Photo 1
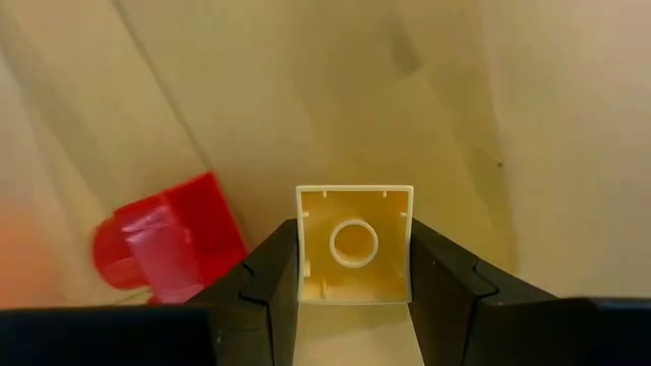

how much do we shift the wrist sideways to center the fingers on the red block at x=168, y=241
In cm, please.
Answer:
6 centimeters left, roughly.
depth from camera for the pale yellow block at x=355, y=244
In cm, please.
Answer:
About 10 centimeters.
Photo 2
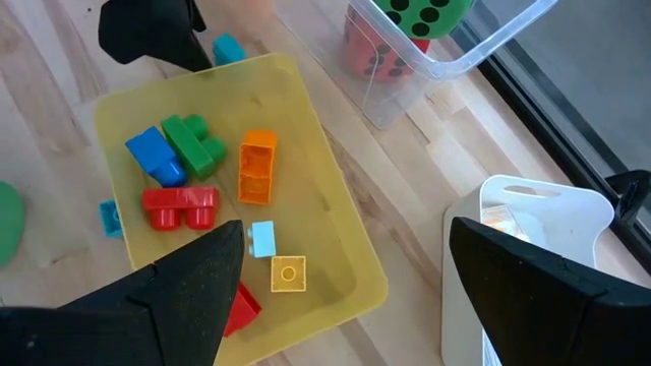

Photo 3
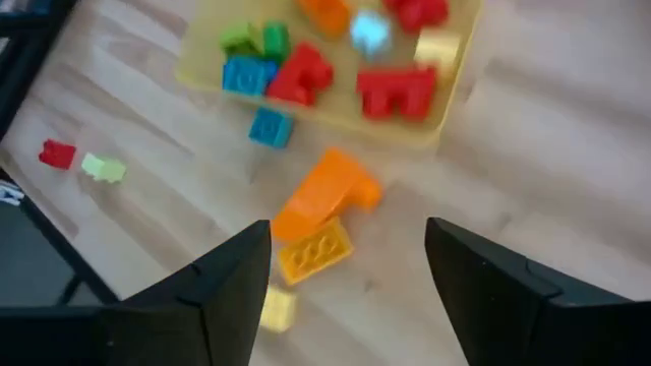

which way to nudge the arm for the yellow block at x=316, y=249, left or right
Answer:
Left, judging by the image.
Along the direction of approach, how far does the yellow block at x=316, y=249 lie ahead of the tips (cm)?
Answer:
15 centimeters in the pointing direction.
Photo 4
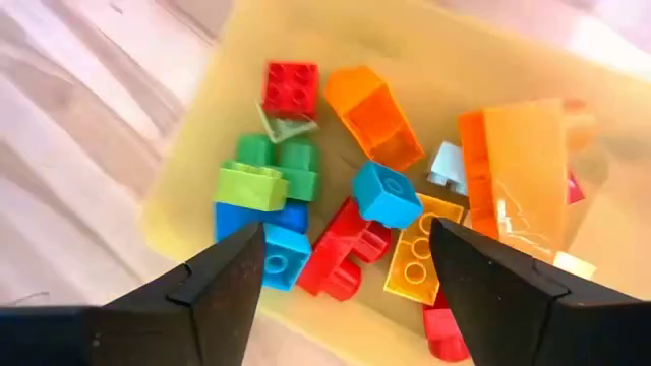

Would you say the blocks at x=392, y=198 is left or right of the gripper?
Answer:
Looks like right.
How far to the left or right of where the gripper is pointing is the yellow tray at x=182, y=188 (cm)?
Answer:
12 centimeters left, approximately.
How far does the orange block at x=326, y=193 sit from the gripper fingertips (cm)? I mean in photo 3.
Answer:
Distance is 17 centimeters.
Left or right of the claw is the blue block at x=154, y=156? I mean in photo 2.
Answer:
Left!
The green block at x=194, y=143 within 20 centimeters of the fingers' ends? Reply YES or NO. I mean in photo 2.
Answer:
NO.
